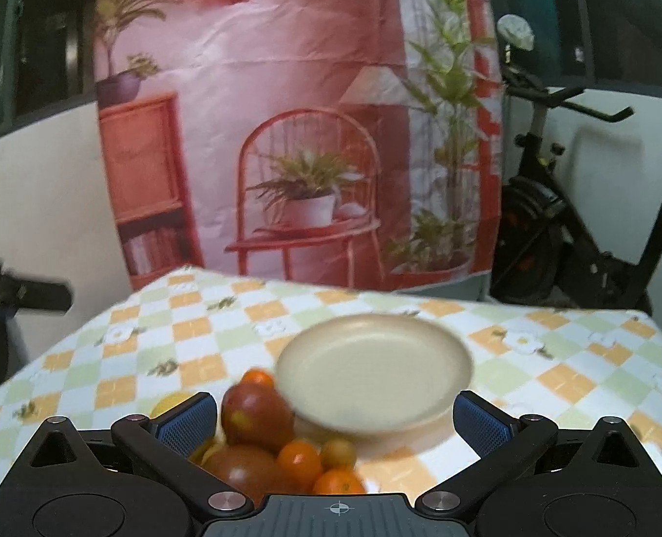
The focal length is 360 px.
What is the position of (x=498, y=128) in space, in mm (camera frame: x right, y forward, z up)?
(591, 1139, 516)

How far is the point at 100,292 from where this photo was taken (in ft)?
3.652

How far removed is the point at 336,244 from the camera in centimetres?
107.3

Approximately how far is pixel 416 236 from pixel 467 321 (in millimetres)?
740

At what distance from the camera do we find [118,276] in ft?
3.699

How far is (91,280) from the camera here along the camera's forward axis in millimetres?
1091

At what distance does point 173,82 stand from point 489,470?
0.966m

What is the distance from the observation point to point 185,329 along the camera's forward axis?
48.3 centimetres

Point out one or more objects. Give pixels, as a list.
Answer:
- lemon (172, 402)

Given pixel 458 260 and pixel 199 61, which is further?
pixel 458 260

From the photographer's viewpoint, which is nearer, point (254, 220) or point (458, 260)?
point (254, 220)

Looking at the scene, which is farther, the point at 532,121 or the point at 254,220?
the point at 532,121

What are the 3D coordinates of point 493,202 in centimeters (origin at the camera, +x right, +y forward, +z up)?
(58.9, 122.7, 25.5)

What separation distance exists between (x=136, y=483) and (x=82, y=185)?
127.8cm

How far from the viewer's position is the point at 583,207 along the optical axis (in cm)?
121.8

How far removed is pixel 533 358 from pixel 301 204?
76.1 cm

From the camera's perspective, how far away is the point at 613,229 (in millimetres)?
1086

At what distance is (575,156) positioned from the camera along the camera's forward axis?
1.212 meters
